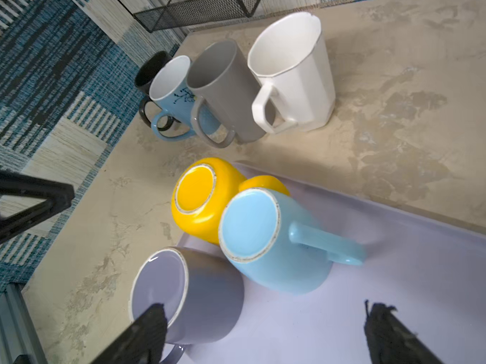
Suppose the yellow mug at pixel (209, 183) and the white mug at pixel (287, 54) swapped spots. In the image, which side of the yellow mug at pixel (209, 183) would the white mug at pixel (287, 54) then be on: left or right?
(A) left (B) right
A
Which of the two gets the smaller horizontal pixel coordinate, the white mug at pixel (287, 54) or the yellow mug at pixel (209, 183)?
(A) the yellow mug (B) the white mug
A
